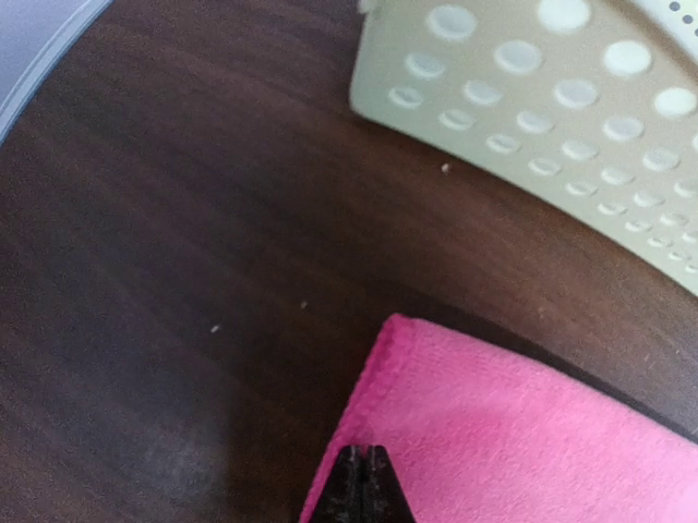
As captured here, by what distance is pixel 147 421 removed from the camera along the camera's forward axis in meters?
0.090

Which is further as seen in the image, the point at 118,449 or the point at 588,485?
the point at 588,485

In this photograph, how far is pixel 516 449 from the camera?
10.5cm

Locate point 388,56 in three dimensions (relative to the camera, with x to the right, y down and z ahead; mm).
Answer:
(7, -49, 74)

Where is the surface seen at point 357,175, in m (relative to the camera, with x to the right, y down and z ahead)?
(0.000, -0.029, 0.108)

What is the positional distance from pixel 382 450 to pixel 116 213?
10.3 cm

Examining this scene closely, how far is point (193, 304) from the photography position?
0.317 ft

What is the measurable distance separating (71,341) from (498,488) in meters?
0.146

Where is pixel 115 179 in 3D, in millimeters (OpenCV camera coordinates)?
(-76, -29, 95)

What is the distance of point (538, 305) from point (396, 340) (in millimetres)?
54

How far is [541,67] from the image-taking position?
0.192 ft

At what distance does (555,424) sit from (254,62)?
0.533ft

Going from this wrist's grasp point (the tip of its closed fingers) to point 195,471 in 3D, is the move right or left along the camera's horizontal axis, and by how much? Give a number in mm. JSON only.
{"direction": "left", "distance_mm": 49}

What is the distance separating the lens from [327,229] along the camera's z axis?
0.345 ft

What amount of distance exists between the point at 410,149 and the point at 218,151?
0.197ft

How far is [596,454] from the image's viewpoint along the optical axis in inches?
4.46

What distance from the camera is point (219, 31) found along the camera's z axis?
10.6cm

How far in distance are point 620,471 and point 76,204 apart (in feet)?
0.757

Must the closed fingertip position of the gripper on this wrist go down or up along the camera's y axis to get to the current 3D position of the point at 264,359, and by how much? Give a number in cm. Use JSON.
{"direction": "up", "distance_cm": 2.9}

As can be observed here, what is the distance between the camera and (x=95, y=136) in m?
0.095

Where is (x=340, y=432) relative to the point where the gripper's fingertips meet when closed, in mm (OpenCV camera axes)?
(-6, -9, 2)

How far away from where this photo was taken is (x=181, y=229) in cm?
9.8

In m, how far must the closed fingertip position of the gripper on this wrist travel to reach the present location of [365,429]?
0.010
